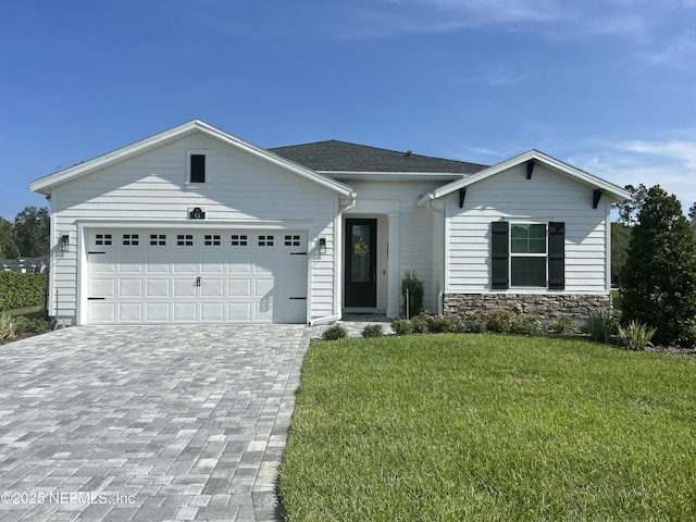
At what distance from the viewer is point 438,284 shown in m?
11.6

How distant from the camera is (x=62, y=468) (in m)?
3.47

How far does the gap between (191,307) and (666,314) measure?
945cm

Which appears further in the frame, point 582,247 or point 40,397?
point 582,247

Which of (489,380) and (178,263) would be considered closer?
(489,380)

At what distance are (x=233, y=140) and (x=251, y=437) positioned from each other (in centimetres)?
785

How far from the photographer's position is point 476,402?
189 inches

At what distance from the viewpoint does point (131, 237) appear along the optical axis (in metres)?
10.6

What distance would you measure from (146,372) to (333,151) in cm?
946

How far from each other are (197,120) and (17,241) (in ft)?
212

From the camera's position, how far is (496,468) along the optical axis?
3.29 metres

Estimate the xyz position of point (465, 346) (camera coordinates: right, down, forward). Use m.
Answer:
(1.97, 1.42, 7.77)

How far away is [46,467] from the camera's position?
348 cm

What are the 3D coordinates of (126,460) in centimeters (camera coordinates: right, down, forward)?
(-171, 154, 361)

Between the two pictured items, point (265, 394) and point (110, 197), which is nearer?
point (265, 394)

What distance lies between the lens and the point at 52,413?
4719 millimetres

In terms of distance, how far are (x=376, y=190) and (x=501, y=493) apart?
9762 millimetres

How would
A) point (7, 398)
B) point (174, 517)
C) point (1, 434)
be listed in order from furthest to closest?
point (7, 398) → point (1, 434) → point (174, 517)

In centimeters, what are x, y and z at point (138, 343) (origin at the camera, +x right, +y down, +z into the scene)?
(-386, 151, 860)

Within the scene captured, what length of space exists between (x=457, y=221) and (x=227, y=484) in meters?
8.96

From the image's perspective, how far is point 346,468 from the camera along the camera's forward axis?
328 centimetres

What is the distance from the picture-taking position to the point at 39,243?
60.1m

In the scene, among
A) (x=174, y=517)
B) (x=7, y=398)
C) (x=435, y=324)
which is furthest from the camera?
(x=435, y=324)
